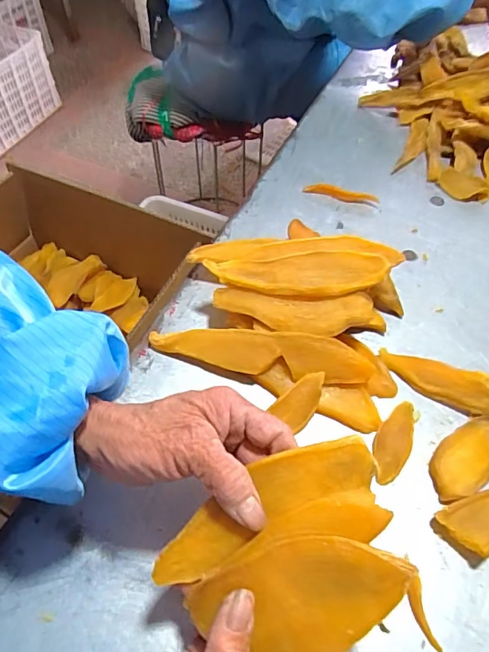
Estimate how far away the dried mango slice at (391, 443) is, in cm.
36.8
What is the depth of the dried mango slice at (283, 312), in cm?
39.9
